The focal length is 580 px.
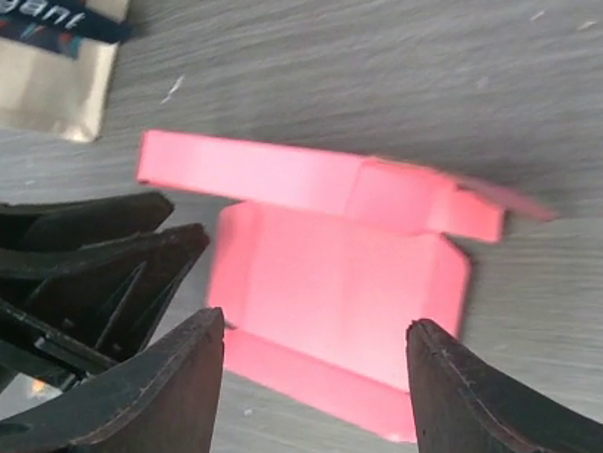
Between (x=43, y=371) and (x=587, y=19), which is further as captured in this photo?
(x=43, y=371)

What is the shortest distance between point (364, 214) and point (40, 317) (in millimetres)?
150

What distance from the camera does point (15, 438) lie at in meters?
0.068

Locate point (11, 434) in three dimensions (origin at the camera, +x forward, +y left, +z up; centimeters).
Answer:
(7.0, 3.5, -2.5)

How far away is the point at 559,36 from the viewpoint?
24.1cm

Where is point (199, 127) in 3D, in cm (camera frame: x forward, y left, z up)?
(37.4, 6.4, 6.2)

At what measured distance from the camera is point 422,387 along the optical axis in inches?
4.80

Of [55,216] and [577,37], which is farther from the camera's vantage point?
[55,216]

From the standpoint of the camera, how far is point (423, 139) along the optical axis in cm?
27.8

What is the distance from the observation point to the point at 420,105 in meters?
0.280

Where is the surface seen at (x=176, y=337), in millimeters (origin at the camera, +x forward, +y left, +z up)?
(123, 27, -24)

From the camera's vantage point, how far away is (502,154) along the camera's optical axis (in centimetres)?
25.4

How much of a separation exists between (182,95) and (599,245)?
0.270 metres

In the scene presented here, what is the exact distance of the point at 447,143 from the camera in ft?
0.886

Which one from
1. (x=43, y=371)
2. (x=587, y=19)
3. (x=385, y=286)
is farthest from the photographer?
(x=385, y=286)

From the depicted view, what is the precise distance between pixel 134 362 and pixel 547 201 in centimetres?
19.4

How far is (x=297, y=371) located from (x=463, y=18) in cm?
19.4

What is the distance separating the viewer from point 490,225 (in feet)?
0.810

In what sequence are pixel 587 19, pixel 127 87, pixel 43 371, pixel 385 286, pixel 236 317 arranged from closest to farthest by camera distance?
pixel 587 19 < pixel 43 371 < pixel 385 286 < pixel 236 317 < pixel 127 87

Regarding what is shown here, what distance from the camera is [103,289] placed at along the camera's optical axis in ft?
0.888

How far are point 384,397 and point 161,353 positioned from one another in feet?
0.625

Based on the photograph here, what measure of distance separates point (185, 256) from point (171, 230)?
0.015m

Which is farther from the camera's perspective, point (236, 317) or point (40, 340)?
point (236, 317)
